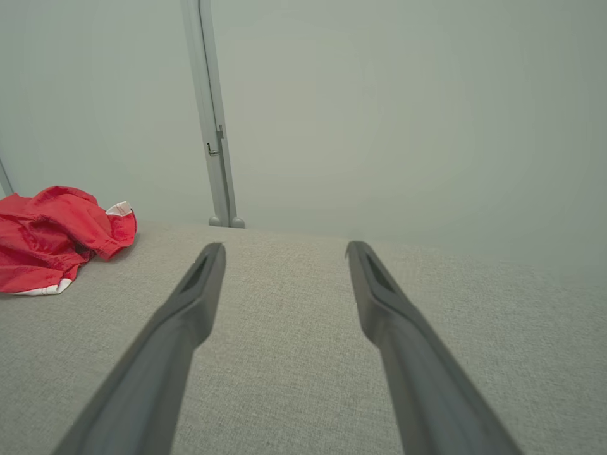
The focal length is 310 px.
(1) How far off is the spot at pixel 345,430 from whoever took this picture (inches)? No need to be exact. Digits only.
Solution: 8
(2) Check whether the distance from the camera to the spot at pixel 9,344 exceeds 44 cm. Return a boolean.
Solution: False
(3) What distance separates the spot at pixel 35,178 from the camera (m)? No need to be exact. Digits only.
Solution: 0.98
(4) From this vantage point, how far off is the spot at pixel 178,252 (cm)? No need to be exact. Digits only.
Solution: 41
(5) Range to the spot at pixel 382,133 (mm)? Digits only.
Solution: 659
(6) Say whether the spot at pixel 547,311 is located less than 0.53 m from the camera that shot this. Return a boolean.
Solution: True
